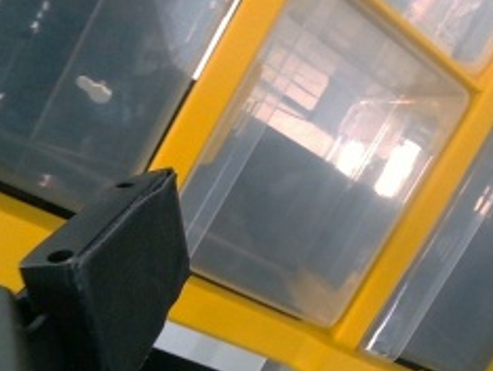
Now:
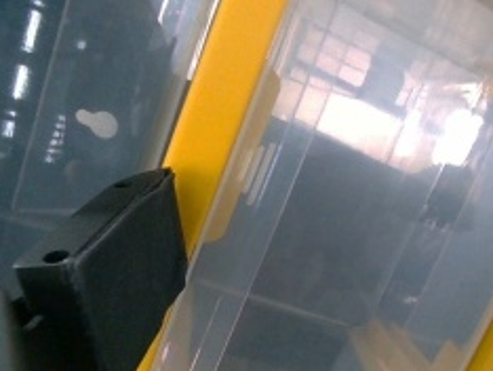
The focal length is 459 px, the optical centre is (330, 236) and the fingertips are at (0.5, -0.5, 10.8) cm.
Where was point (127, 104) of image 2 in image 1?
[123, 80]
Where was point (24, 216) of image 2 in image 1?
[40, 147]
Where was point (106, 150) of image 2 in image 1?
[97, 112]
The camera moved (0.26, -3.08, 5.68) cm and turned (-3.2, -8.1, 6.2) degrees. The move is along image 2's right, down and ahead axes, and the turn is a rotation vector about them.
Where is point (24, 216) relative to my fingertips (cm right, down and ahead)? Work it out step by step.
Match in image 1: (40, 147)
Lens distortion: small
Corrected for the turn = (40, 147) rotated by (3.2, 8.1, -6.2) degrees = (113, 154)
Parallax in x = 113 - 24 = 89 px
Pixels from centre = 113 - 330 = -217 px
Depth = (focal length * move right - pixels from centre * move ahead) / parallax = (459 * 0.26 - (-217) * 5.68) / 89 = (119.34 - (-1232.56)) / 89 = 1351.9 / 89 = 15.2 cm
Right of the camera ≈ -10.3 cm
Down from the camera ≈ -0.7 cm
Offset = (right, down, depth) - fingertips = (-10.3, -0.7, 15.2) - (0.5, -0.5, 10.8) = (-10.8, -0.2, 4.4) cm
Between the fingers? no
